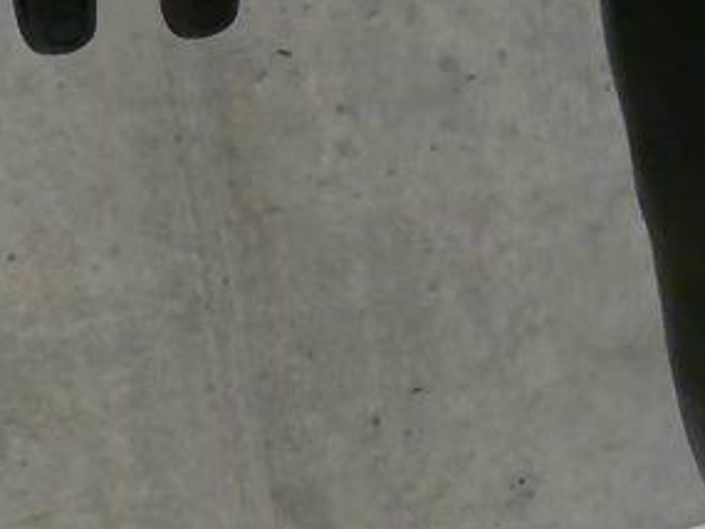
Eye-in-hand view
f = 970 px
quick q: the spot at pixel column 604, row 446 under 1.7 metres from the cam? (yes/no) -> yes
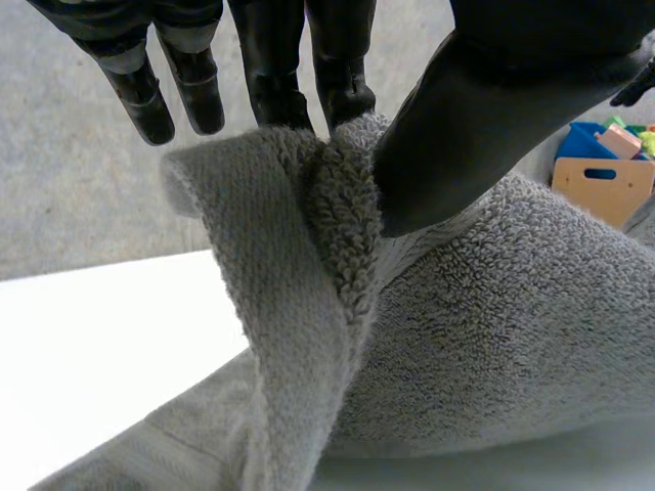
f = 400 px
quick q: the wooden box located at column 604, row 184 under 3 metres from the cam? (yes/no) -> yes
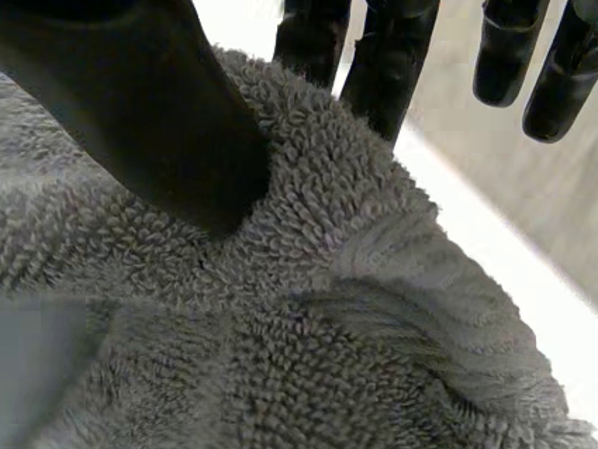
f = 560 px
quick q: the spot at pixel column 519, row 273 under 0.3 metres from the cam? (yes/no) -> no
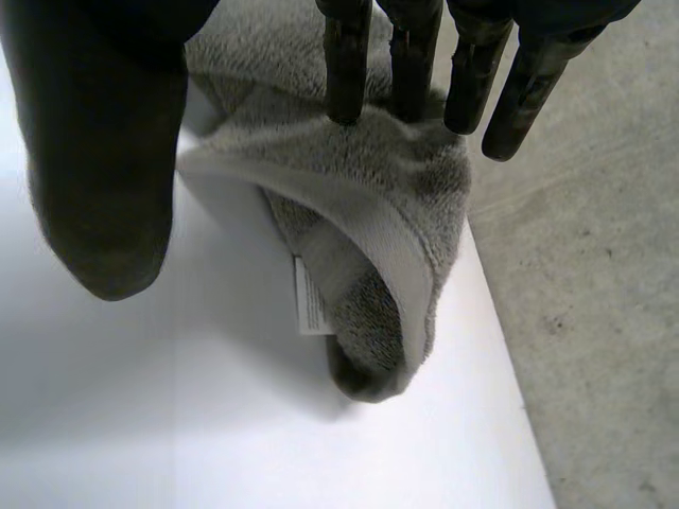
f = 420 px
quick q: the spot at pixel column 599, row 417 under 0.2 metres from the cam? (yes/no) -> no
